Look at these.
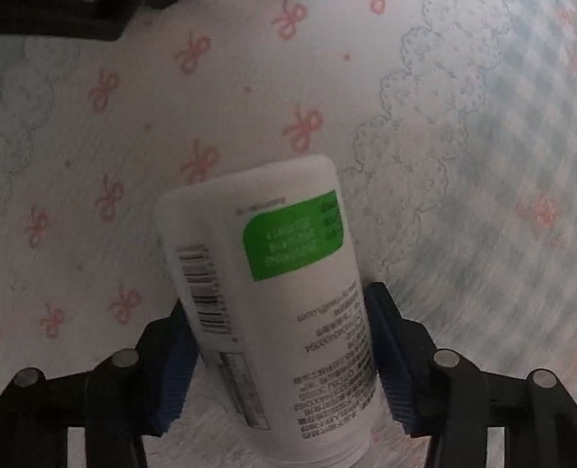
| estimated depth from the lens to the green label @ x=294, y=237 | 7.6 centimeters. |
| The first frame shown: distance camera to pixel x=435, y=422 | 6.5 centimeters. |
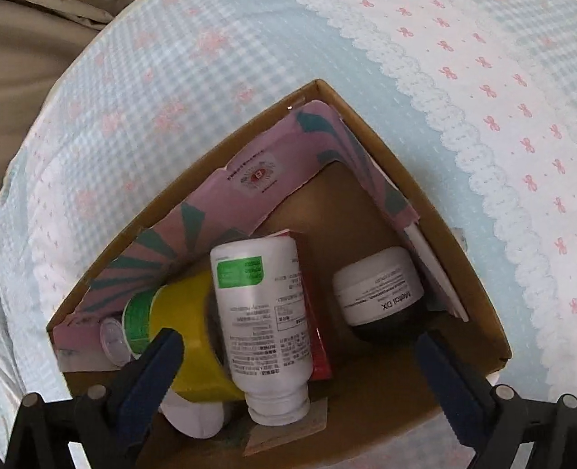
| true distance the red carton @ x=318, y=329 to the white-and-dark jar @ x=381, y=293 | 5.0 centimeters. |
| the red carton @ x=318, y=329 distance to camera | 17.1 centimeters. |
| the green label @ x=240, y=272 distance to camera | 13.5 centimeters. |
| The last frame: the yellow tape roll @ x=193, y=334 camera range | 14.1 centimeters. |
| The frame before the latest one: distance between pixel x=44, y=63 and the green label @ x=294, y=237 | 11.6 centimeters. |
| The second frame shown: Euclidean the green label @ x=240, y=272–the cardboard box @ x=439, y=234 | 9.5 centimeters. |
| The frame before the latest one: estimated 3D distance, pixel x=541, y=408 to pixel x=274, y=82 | 11.7 centimeters. |
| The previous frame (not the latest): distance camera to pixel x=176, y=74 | 10.1 centimeters. |
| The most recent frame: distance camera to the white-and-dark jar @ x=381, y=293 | 14.9 centimeters. |
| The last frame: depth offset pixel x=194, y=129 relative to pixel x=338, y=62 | 3.7 centimeters. |
